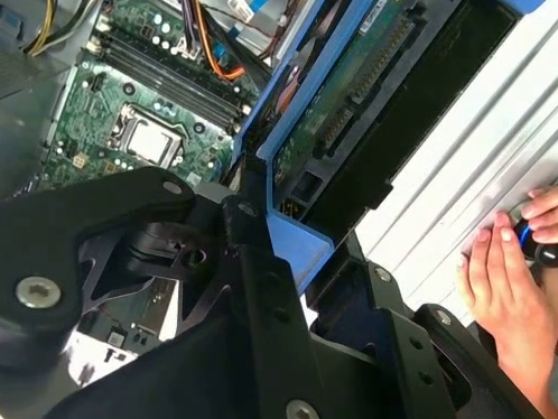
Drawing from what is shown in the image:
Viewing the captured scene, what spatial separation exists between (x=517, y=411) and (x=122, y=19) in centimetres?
41.5

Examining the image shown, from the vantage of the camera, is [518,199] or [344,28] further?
[518,199]

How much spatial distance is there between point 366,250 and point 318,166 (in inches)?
16.54

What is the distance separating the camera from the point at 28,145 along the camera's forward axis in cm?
41.9

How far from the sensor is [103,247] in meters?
0.095

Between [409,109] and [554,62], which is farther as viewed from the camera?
[554,62]

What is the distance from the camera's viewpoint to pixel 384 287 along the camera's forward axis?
125 millimetres

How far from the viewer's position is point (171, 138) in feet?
1.448

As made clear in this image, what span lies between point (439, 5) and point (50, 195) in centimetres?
9.4

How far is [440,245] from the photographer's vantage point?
0.525 meters

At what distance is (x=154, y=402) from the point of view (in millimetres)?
64

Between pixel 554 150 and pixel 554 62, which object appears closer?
pixel 554 62

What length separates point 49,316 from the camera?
2.54 inches

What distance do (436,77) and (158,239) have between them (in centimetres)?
7.7

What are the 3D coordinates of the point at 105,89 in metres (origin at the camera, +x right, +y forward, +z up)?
(-0.167, 0.424, 0.116)

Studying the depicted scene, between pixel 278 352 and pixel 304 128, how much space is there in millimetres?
83

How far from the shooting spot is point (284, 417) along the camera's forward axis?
6.3 cm

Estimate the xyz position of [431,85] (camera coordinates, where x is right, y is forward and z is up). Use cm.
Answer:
(3.7, 10.8, 3.0)

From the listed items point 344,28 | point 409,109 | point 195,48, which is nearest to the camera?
point 409,109

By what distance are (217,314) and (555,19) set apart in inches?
18.12

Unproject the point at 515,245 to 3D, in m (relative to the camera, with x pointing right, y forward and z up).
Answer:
(0.252, 0.478, -0.039)

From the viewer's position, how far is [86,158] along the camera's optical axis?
0.453 metres

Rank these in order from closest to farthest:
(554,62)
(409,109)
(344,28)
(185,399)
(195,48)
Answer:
(185,399) → (409,109) → (344,28) → (195,48) → (554,62)
